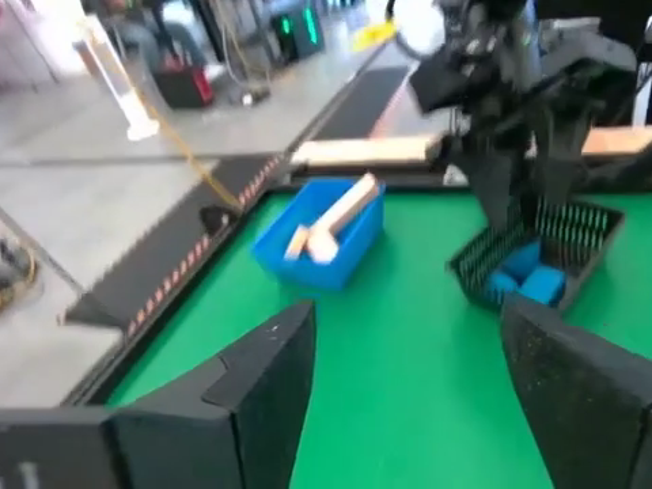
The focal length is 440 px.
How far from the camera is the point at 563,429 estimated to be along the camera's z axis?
7.5cm

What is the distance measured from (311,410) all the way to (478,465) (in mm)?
147

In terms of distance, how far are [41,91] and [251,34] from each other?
10.051ft

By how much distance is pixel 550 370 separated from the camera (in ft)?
0.26

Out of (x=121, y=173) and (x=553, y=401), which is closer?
(x=553, y=401)

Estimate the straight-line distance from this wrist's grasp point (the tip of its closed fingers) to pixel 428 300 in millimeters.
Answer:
354

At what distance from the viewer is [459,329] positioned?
1.344 ft

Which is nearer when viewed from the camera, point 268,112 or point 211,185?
point 211,185

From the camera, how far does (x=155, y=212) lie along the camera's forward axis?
8.742 ft

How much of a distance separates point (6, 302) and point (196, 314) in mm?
2333

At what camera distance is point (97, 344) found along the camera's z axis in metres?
1.89

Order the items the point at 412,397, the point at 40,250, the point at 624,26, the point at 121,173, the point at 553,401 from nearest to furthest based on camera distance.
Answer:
the point at 553,401
the point at 412,397
the point at 624,26
the point at 40,250
the point at 121,173

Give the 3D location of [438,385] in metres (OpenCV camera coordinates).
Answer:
(0.097, 0.121, 0.372)

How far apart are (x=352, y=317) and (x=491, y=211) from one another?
0.18 meters

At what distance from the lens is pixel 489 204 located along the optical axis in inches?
14.47

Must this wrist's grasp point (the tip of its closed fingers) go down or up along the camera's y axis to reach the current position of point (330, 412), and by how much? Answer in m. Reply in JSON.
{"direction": "down", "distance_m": 0.126}

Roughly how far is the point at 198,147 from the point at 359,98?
3.995 ft

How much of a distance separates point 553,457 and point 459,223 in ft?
1.55

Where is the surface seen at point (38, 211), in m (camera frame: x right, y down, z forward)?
(-1.909, -0.222, 3.111)

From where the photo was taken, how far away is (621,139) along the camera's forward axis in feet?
1.86

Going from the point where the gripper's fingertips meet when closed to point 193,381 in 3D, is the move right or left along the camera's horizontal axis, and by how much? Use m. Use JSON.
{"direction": "left", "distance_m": 0.040}

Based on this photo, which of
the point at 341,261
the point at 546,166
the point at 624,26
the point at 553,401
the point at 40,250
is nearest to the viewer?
the point at 553,401

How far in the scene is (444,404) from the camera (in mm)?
356

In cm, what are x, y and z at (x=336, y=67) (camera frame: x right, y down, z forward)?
(9.8, -159.5, 397.2)

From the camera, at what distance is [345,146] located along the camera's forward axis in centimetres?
76.9

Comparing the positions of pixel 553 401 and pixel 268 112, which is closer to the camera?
pixel 553 401

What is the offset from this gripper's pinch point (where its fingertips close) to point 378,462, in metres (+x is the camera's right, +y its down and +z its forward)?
(0.020, 0.148, 0.227)
